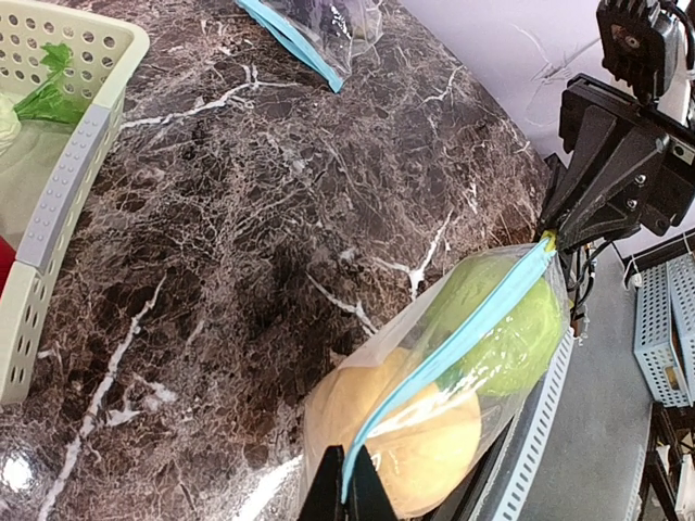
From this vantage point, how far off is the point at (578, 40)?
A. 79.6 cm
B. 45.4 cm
B
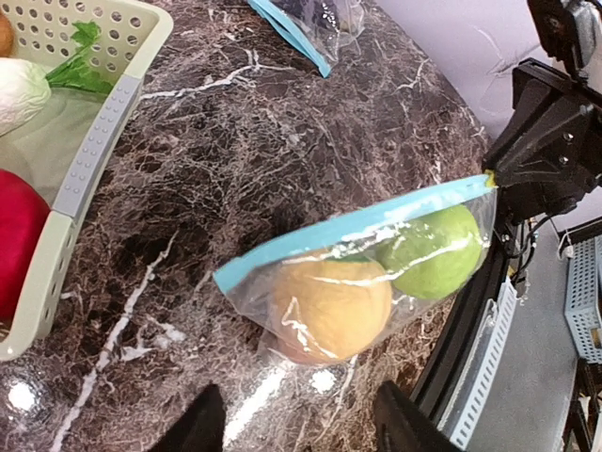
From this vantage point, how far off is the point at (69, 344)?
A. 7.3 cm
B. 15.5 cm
B
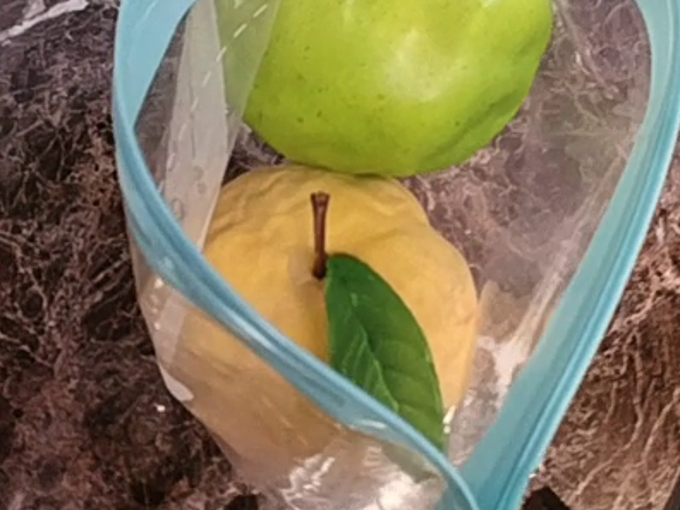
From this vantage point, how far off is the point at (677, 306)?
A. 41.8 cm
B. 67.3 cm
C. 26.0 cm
C
